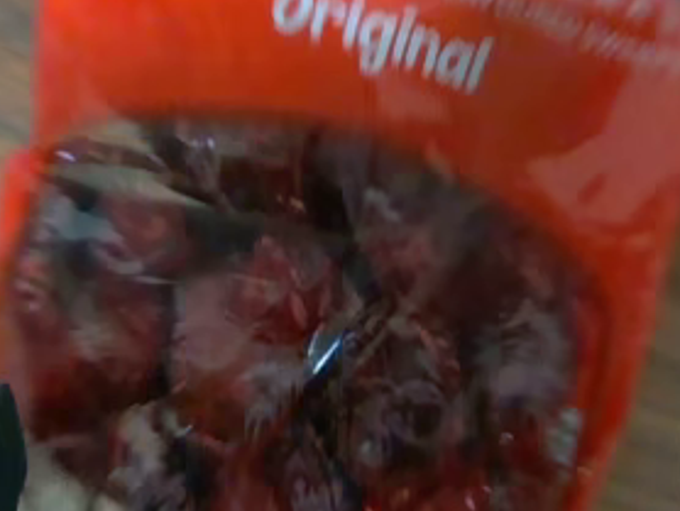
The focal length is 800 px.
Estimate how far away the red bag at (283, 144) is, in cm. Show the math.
True size ≈ 9.3 cm
Edges: (37, 92), (674, 227)
Size in the image = √((674 − 37)² + (227 − 92)²) = 651 px
Depth = focal length × true size / size in the image = 800 × 9.3 / 651 = 11.4 cm
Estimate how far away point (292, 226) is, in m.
0.106
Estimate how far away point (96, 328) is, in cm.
10.5
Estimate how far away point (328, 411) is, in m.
0.104
